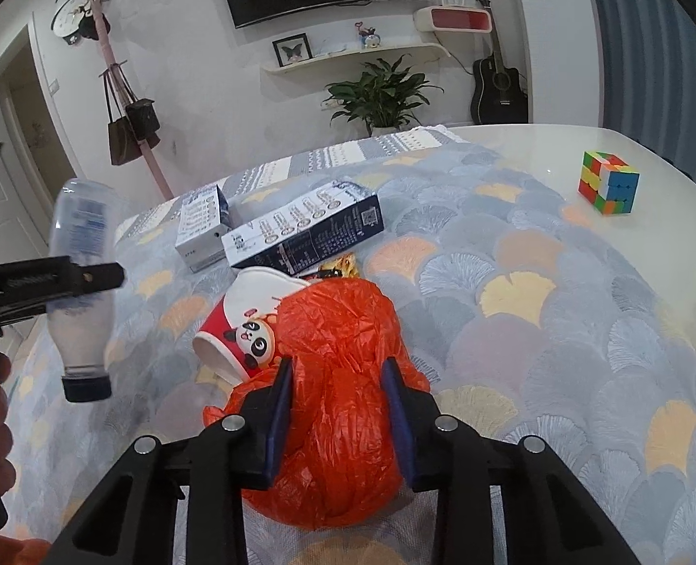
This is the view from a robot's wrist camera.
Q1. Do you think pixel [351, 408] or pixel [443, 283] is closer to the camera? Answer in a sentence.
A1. Pixel [351, 408] sits closer.

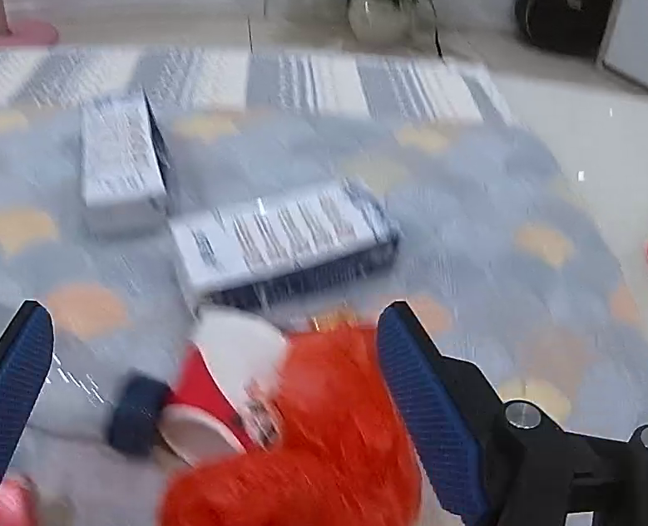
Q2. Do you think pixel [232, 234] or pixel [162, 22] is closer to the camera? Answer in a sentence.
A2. Pixel [232, 234] sits closer.

